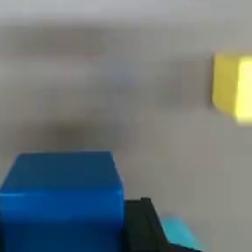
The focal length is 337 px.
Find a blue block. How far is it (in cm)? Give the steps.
Pixel: (60, 222)
Edges: (1, 228), (122, 223)
Span in the image = sqrt((122 - 1)**2 + (228 - 223)**2) = 121 px
Real span ~ 4.3 cm
Distance = focal length * real span / span in the image = 337 * 4.3 / 121 = 12.0 cm
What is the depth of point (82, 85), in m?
0.306
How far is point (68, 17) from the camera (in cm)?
29.0
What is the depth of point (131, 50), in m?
0.300
